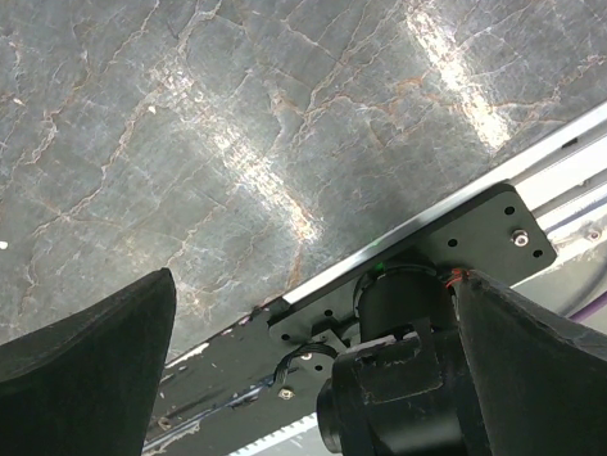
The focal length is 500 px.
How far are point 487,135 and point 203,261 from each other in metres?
0.204

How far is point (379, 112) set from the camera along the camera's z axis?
28.9 centimetres

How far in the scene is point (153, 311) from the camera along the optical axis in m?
0.133

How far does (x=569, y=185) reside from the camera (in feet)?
1.000

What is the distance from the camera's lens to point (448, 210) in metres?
0.320

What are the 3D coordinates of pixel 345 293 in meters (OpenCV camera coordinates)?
(0.029, 0.045, 0.346)

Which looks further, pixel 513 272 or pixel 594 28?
pixel 513 272

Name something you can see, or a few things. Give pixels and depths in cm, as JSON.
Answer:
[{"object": "table", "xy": [257, 89], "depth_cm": 28.6}]

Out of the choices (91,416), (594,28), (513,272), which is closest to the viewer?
(91,416)

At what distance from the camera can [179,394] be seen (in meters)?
0.428

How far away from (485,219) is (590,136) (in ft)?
0.251

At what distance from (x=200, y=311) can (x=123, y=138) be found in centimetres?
14.0

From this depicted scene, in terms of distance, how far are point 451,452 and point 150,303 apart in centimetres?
14.8

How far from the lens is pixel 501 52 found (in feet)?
0.875

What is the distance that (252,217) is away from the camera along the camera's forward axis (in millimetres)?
331

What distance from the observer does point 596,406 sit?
0.242ft

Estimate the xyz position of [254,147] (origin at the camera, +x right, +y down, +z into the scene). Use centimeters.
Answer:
(-2.9, -4.9, 30.5)

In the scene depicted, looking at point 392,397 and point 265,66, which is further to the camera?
point 265,66
